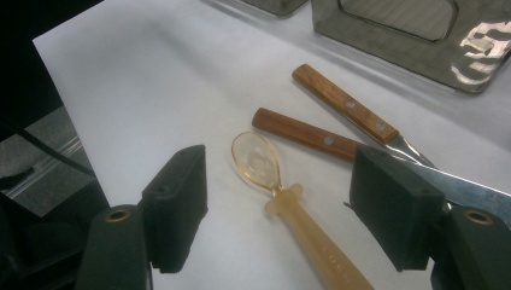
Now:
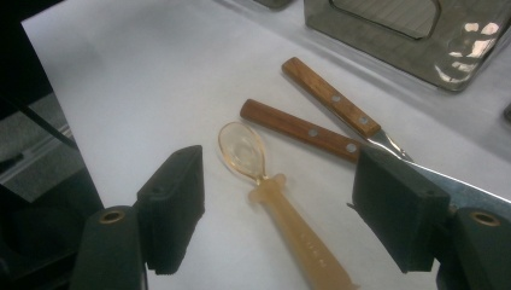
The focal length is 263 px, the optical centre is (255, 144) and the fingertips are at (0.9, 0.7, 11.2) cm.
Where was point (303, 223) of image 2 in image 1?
[323, 235]
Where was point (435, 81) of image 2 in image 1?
[453, 83]
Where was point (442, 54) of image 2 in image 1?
[459, 56]
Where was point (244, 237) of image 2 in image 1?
[261, 250]
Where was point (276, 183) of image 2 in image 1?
[293, 193]
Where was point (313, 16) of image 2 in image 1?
[322, 22]
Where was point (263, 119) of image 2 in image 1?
[276, 127]
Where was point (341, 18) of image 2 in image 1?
[350, 23]
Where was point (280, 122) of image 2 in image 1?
[293, 131]
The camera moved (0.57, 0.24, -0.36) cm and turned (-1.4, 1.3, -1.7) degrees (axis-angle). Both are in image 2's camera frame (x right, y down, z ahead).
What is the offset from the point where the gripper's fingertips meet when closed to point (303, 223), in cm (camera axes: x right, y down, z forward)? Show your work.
In image 1: (323, 235)
Lens distortion: small
With the camera's turn undone = (323, 235) rotated by (1.4, -1.3, 1.7) degrees = (314, 229)
Disparity in x = 314 - 303 = 11 px
Pixels from centre = 314 - 255 = 59 px
Depth = (focal length × move right - pixels from centre × move ahead) / disparity = (263 × 0.57 - 59 × (-0.36)) / 11 = (149.91 - (-21.24)) / 11 = 171.15 / 11 = 15.6 cm
Right of the camera = (x - centre x) × depth / focal length = (303 - 255) × 15.6 / 263 = 2.8 cm
Down from the camera = (y - centre y) × depth / focal length = (223 - 144) × 15.6 / 263 = 4.7 cm
Offset = (right, down, depth) - fingertips = (2.8, 4.7, 15.6) - (0.9, 0.7, 11.2) = (1.9, 4.0, 4.4) cm
Between the fingers? no
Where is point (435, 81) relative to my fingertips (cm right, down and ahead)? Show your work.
In image 1: (453, 83)
Lens distortion: small
With the camera's turn undone = (453, 83) rotated by (1.4, -1.3, 1.7) degrees = (447, 83)
Disparity in x = 447 - 435 = 12 px
Pixels from centre = 447 - 255 = 192 px
Depth = (focal length × move right - pixels from centre × move ahead) / disparity = (263 × 0.57 - 192 × (-0.36)) / 12 = (149.91 - (-69.12)) / 12 = 219.03 / 12 = 18.3 cm
Right of the camera ≈ 12.7 cm
Down from the camera ≈ -4.4 cm
Offset = (right, down, depth) - fingertips = (12.7, -4.4, 18.3) - (0.9, 0.7, 11.2) = (11.8, -5.1, 7.1) cm
Between the fingers? no
